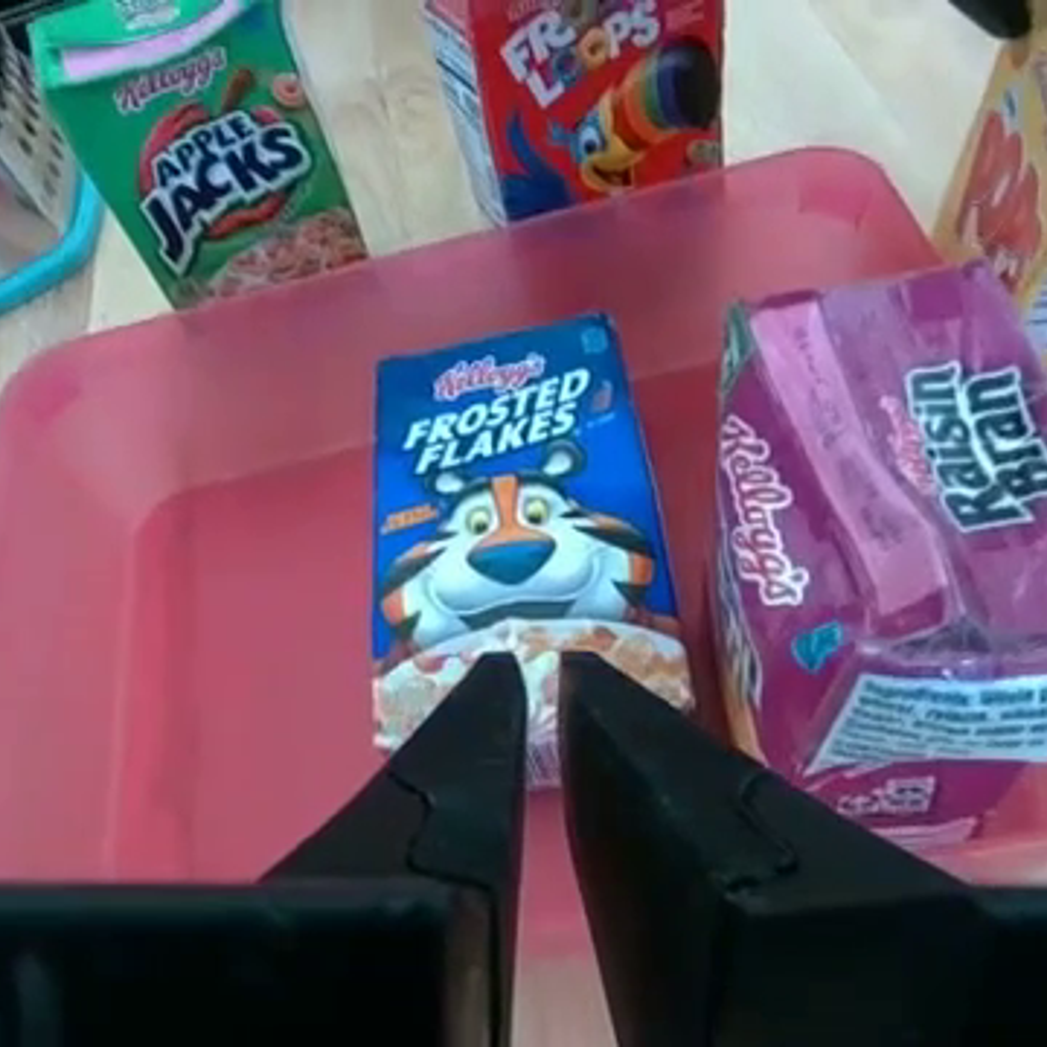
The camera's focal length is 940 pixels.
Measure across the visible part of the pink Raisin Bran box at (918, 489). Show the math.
Physical size ≈ 9.5 cm
Opposite edges: (883, 282), (976, 830)
Apparent size = √((976 - 883)² + (830 - 282)²) = 556 px
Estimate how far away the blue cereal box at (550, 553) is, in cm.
22.9
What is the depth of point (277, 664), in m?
0.280
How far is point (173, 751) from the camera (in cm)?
27.2
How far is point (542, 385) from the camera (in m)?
0.260
